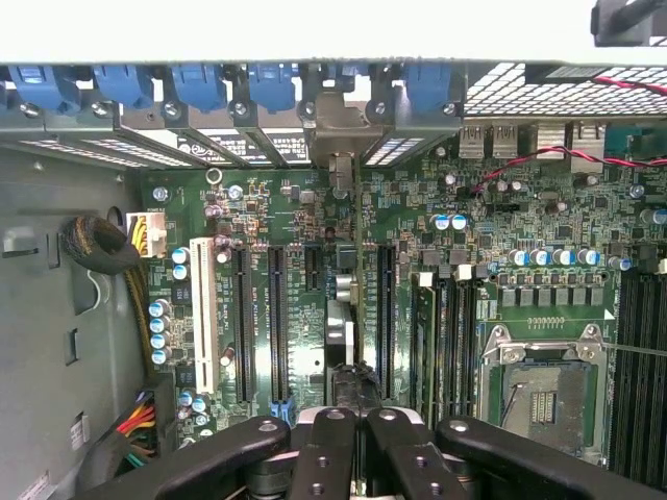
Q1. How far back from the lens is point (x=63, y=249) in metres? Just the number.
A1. 0.170

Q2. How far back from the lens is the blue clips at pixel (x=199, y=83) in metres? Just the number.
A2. 0.106

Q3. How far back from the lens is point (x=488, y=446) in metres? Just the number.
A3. 0.092

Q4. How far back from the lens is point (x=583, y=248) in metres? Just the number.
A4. 0.236

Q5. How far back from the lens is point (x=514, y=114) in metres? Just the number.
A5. 0.189

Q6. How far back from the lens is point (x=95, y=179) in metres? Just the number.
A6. 0.194

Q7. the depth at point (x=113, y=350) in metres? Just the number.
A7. 0.208

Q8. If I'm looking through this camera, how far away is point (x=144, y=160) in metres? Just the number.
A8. 0.189

